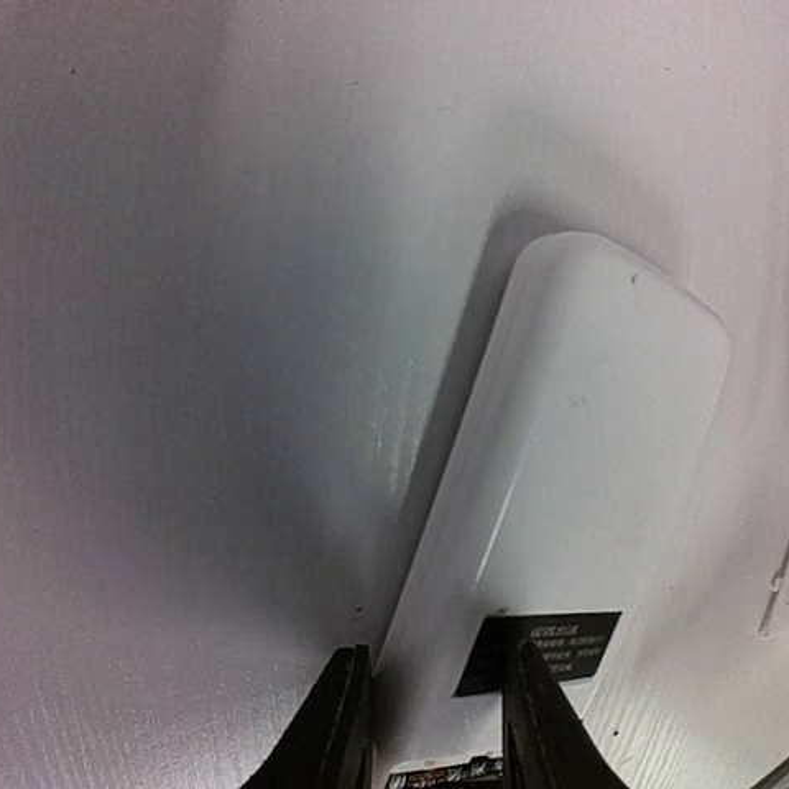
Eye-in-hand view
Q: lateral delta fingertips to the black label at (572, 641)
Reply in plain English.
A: The lateral move that lines the hand up with the black label at (572, 641) is 0.027 m right.
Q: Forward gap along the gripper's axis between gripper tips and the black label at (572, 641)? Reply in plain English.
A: The fingertips would draw even with the black label at (572, 641) after a forward move of 0.007 m.
